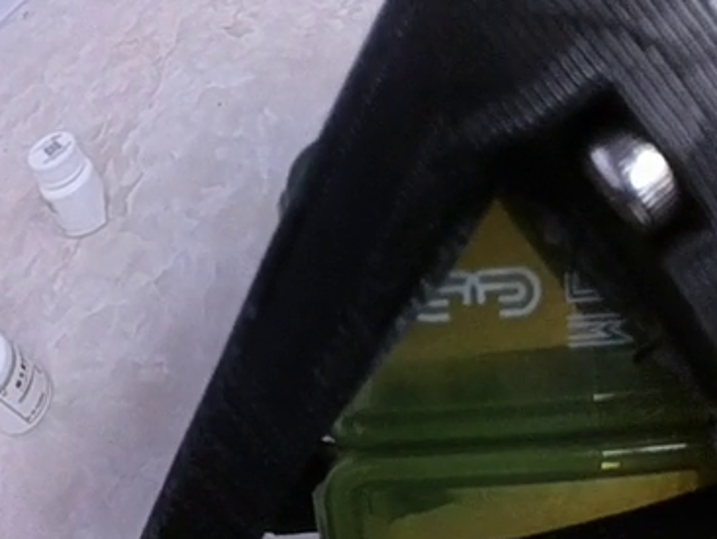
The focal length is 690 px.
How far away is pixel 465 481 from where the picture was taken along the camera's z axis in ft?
0.20

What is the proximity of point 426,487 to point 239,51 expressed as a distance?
382 mm

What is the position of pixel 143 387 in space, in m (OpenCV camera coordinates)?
(-0.091, 0.049, 0.282)

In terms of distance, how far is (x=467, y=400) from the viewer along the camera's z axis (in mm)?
60

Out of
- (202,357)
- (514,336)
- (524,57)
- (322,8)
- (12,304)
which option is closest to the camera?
(524,57)

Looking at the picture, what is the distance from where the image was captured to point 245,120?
36.6 cm

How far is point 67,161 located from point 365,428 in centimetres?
28.7

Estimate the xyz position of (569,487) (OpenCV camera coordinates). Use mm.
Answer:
(19, 20, 59)

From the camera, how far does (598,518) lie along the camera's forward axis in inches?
2.31

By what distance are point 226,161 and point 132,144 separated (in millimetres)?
65

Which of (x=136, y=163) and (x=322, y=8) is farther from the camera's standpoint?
(x=322, y=8)

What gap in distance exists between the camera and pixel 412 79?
37 millimetres

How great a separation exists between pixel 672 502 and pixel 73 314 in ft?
0.99

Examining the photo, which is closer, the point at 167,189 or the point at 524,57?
the point at 524,57

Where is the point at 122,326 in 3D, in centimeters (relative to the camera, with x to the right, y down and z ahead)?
(-10.7, 2.5, 30.2)

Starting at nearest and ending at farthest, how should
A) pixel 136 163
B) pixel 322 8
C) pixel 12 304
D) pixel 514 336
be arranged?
1. pixel 514 336
2. pixel 12 304
3. pixel 136 163
4. pixel 322 8

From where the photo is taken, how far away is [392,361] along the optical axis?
6.0 centimetres

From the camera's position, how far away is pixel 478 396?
0.06 metres

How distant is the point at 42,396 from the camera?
0.914ft

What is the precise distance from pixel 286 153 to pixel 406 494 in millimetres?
296

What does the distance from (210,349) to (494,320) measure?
0.796ft

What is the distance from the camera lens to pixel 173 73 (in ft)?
1.32

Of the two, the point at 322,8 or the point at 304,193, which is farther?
the point at 322,8
